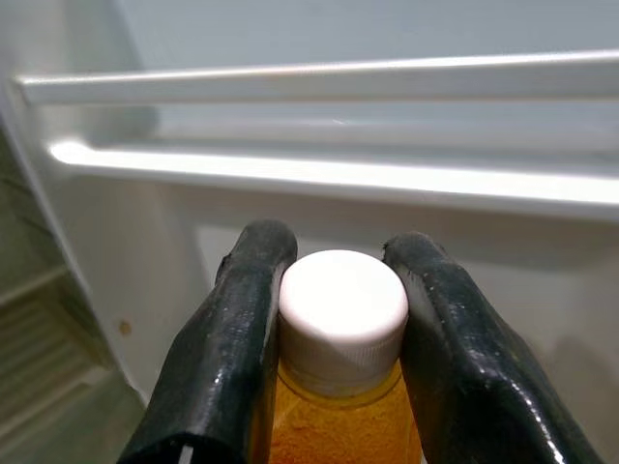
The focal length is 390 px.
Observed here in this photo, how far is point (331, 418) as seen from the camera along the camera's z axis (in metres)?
0.08

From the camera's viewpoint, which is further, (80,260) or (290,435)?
(80,260)

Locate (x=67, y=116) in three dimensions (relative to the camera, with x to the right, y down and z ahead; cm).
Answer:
(-14.9, -7.1, 23.5)

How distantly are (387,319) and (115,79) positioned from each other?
7.09 inches

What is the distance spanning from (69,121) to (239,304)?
0.776 feet

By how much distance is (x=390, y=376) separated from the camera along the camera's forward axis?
0.08 meters

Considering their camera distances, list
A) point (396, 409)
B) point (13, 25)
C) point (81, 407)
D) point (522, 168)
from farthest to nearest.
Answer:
point (81, 407)
point (13, 25)
point (522, 168)
point (396, 409)

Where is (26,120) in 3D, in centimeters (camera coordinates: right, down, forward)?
(-16.4, -6.5, 22.2)

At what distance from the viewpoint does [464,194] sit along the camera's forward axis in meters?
0.13

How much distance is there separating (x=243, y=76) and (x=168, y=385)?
0.431 ft

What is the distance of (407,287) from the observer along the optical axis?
0.08m

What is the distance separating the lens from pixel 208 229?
12.05 inches

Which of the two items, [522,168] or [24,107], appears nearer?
[522,168]

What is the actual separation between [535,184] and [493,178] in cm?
1.3

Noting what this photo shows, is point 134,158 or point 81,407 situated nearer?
point 134,158

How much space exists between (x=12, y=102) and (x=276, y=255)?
0.742ft

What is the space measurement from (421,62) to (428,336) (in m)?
0.10

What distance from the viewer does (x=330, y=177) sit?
0.15 m

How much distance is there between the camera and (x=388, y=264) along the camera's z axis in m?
0.10

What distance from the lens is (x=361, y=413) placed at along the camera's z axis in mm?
79

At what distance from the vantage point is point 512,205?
12.8 centimetres

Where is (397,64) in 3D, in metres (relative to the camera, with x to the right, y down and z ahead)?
(0.030, -0.056, 0.130)

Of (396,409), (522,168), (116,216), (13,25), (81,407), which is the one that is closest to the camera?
(396,409)
